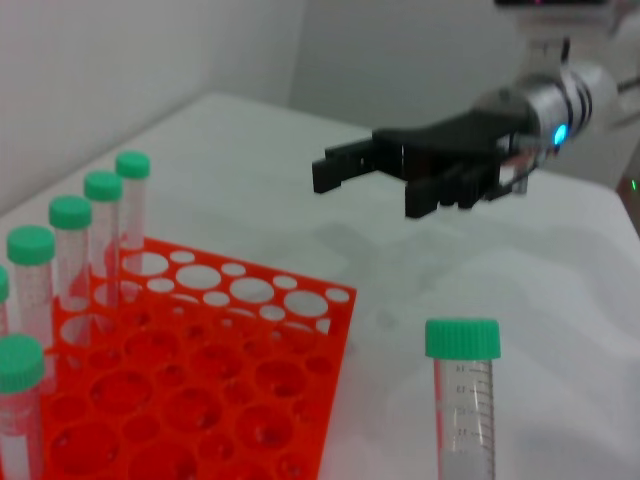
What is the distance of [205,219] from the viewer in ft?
1.795

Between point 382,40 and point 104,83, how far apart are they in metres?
0.574

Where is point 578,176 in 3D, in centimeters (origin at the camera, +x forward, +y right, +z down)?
(104.2, 45.0, -11.2)

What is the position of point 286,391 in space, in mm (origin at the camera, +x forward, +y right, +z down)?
(347, -15, 85)

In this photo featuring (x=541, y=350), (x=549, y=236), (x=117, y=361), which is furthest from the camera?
(x=549, y=236)

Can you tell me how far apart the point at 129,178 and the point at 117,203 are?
2.6cm

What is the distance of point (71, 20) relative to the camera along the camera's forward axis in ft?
1.675

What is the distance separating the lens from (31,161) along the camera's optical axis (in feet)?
1.728

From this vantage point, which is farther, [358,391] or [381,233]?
[381,233]

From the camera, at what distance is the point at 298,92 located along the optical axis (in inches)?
44.29

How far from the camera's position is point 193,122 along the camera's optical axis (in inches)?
29.19

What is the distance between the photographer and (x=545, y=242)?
0.635 m

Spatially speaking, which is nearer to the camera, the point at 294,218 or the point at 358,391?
the point at 358,391

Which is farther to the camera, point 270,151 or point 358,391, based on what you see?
point 270,151

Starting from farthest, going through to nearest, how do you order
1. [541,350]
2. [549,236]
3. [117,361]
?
[549,236]
[541,350]
[117,361]

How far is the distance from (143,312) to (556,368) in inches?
11.79

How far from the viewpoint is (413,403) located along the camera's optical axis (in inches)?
15.51

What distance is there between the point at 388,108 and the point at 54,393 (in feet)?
2.872

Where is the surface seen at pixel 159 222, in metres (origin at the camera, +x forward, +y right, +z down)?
(0.528, -0.133, -0.017)

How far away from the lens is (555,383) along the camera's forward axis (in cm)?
43.9

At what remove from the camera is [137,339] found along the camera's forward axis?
34.3cm

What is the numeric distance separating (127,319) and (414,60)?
80.9cm

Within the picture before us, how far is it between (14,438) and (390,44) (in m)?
0.927
